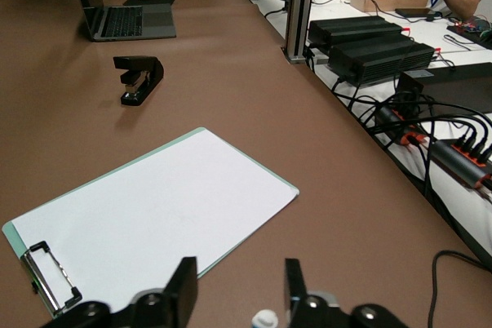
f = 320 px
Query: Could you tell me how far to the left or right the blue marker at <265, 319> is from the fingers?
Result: Looks like 13mm right.
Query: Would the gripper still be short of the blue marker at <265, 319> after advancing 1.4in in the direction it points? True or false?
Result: false
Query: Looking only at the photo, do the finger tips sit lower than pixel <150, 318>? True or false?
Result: False.
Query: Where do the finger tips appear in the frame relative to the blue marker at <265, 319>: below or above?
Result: The finger tips appear above the blue marker at <265, 319> in the frame.
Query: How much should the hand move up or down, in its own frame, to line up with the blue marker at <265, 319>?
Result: Go 41mm down.
